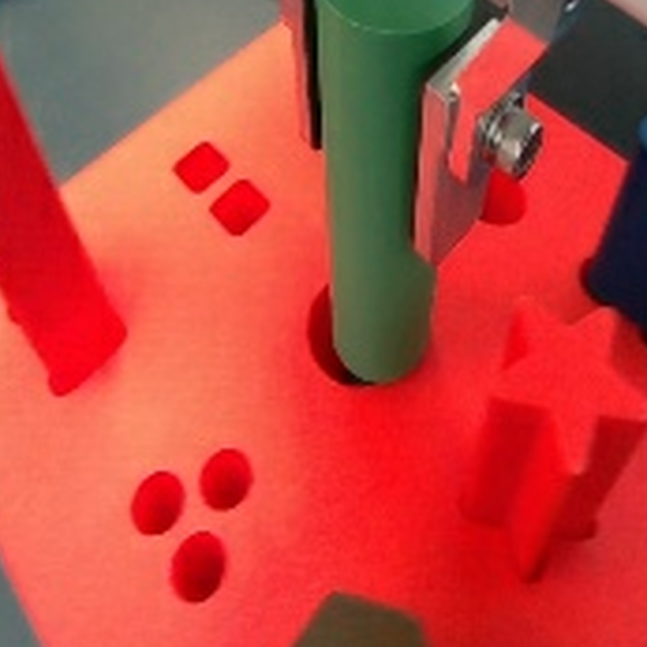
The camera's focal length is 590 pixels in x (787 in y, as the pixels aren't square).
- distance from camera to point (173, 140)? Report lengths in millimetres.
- It's roughly 243 mm from the lens.
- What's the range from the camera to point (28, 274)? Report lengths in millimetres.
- Looks like 163 mm.
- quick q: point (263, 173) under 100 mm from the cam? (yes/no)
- No
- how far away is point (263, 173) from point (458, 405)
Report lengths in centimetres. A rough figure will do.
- Approximately 10 cm.
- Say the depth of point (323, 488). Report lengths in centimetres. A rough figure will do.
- 17 cm or so.
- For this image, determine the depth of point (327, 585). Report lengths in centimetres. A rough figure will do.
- It's 16 cm away.
